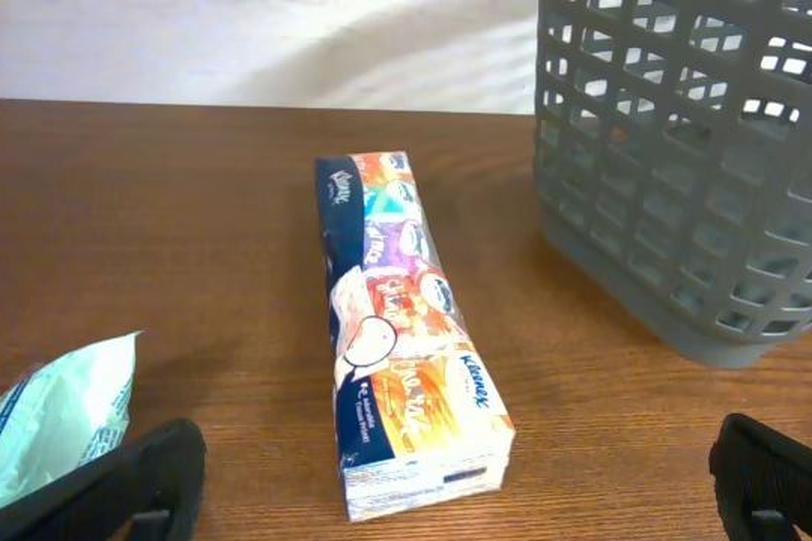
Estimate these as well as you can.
If someone pokes the right side of the pale green wipes pack from the camera's perspective, does it slide closer or farther with respect to the long Kleenex tissue multipack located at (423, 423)?
Options: closer | farther
Answer: farther
To push the pale green wipes pack closer to the long Kleenex tissue multipack, which way in the camera image should the gripper shove it, left or right?
Options: left | right
Answer: right
